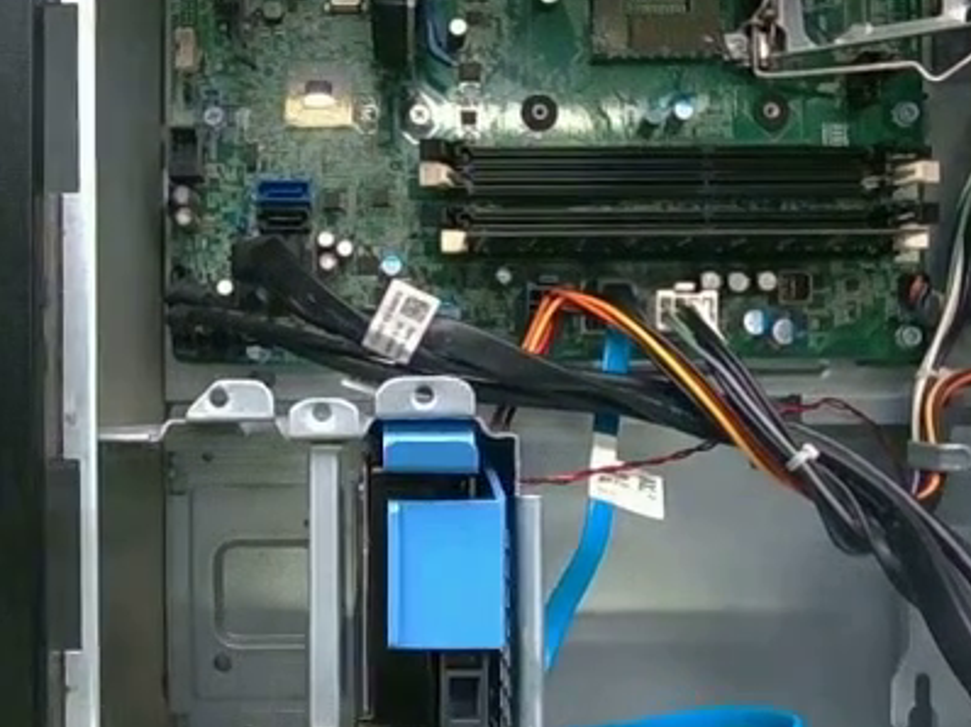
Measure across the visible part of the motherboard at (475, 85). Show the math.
Real size ≈ 24.2 cm
Endpoints: (171, 85), (920, 85)
Size in the image = 920 − 171 = 749 px
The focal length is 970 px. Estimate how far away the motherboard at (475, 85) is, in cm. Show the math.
Depth = focal length × real size / size in the image = 970 × 24.2 / 749 = 31.3 cm
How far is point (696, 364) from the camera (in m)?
0.267
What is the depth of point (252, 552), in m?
0.326
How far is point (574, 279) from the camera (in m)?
0.304
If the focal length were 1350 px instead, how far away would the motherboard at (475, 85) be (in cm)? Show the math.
Depth = focal length × real size / size in the image = 1350 × 24.2 / 749 = 43.6 cm
